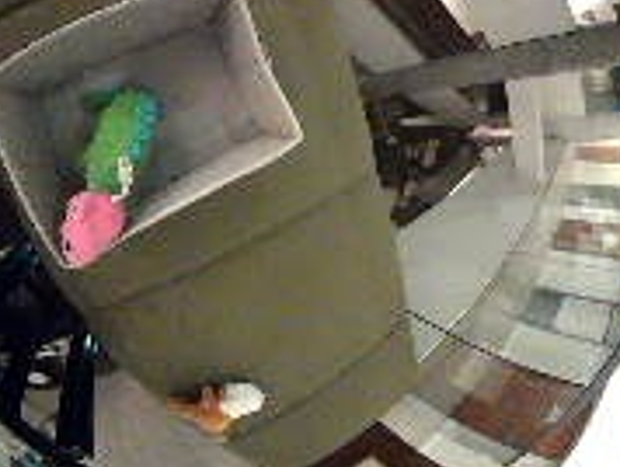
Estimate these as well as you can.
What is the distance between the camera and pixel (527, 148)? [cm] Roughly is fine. Depth: 382 cm.
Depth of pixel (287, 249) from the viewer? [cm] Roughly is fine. About 59 cm from the camera.
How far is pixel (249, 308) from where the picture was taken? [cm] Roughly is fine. 59 cm.
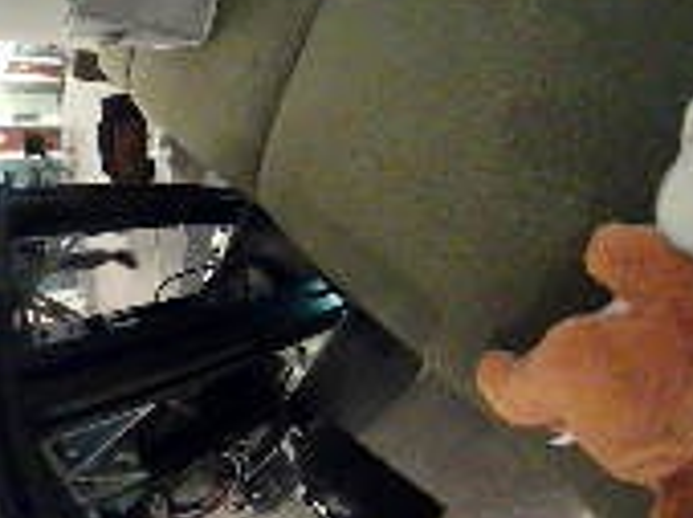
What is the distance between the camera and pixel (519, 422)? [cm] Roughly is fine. Depth: 13 cm.
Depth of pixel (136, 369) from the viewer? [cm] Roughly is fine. About 17 cm from the camera.
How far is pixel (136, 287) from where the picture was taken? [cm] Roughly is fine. 189 cm.
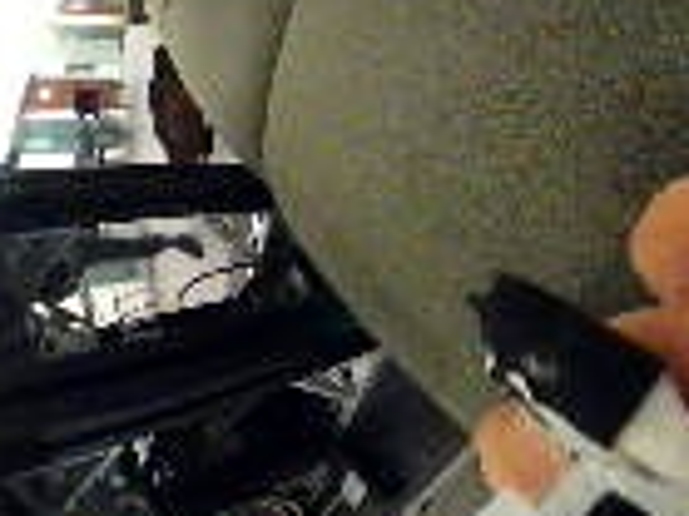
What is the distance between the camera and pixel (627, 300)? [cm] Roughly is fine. Depth: 9 cm.
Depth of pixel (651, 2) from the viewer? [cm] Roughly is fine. About 6 cm from the camera.
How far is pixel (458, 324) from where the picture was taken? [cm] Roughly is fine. 15 cm.
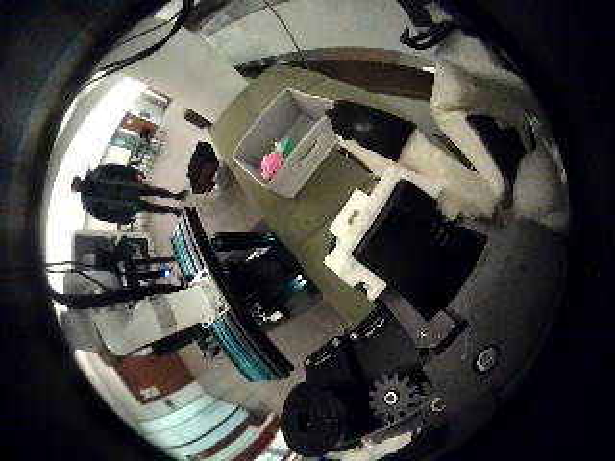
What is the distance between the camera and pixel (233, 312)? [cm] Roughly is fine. Depth: 31 cm.
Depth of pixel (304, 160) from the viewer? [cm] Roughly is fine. About 44 cm from the camera.
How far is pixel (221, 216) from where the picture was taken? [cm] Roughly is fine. 137 cm.
